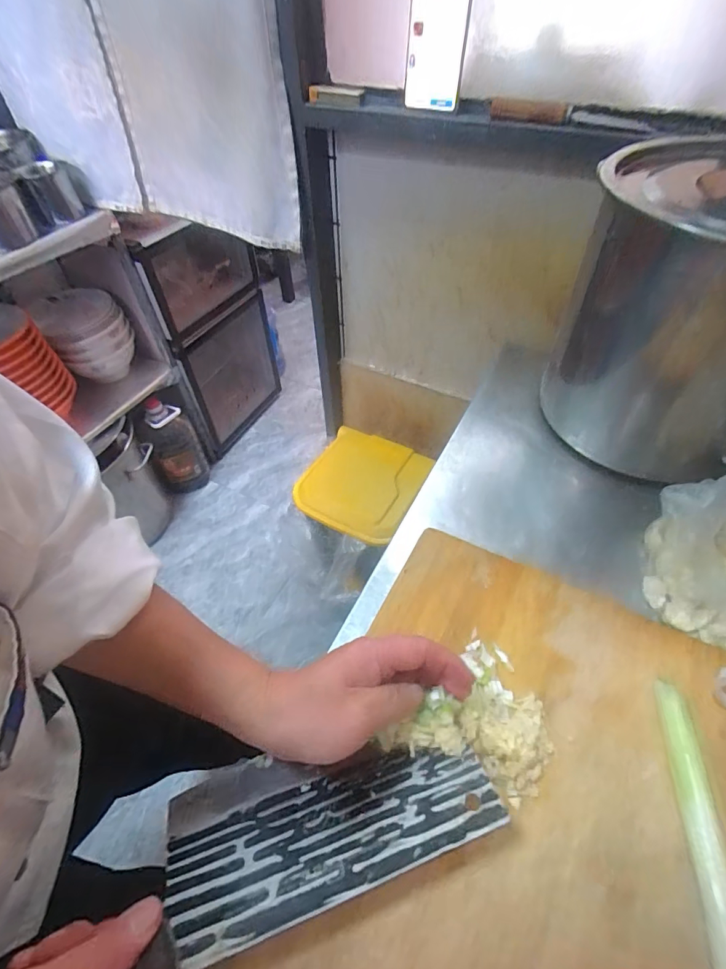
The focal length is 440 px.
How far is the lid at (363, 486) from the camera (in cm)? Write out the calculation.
Endpoints: (311, 463), (408, 511)
Physical span ≈ 24.7 cm
Apparent span = √((408 - 311)² + (511 - 463)²) = 108 px
Depth = focal length × physical span / apparent span = 440 × 24.7 / 108 = 100.6 cm
